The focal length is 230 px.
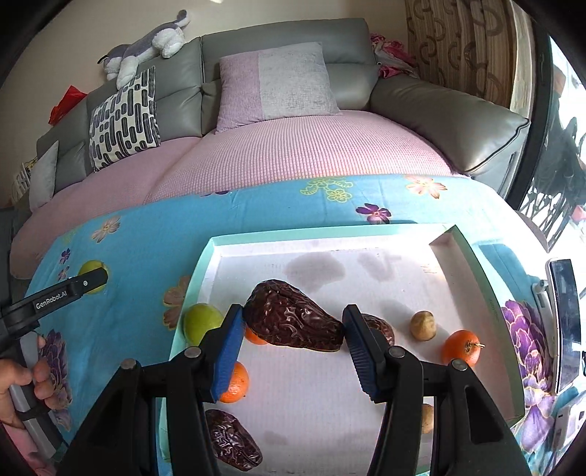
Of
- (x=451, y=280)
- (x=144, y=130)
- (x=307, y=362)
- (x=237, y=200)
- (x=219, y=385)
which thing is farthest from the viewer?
(x=144, y=130)

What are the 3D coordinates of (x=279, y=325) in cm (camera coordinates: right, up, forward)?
(-0.6, -3.5, 10.4)

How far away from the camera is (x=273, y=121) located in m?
0.606

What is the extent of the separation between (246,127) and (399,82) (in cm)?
61.8

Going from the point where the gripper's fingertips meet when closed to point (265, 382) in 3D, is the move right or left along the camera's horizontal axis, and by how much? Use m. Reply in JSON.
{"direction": "left", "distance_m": 0.022}

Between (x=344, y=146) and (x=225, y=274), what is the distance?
0.363m

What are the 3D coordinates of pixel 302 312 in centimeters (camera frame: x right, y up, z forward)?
(0.5, -3.0, 10.7)

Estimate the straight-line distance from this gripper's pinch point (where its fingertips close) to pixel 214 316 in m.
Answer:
0.078

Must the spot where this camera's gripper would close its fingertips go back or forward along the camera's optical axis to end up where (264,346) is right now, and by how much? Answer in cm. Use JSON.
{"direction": "forward", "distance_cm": 5.0}

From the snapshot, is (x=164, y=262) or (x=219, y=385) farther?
(x=164, y=262)

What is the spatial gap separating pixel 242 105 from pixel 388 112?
1.621 ft

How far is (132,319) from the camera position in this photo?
0.207 m

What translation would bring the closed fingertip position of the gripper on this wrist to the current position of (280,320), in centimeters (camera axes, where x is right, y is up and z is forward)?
(-0.7, 0.3, -2.4)

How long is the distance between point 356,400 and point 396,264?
0.144m

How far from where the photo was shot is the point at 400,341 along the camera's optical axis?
16.6 centimetres

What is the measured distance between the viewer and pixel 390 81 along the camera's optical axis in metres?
0.643

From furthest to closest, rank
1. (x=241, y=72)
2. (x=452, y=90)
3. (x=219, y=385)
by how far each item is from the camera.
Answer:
1. (x=241, y=72)
2. (x=452, y=90)
3. (x=219, y=385)

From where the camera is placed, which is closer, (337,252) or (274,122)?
(337,252)

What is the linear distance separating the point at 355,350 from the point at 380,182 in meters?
0.312

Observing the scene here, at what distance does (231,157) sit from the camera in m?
0.454

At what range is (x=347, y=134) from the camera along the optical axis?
0.464 meters

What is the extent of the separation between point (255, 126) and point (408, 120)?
46.9 cm

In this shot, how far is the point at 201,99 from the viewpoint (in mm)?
752

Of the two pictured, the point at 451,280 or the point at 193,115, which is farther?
the point at 193,115

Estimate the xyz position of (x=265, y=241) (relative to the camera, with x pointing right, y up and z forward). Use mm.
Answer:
(-28, 12, 240)

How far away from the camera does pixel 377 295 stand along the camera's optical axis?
20.1 centimetres

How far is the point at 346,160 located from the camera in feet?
1.335
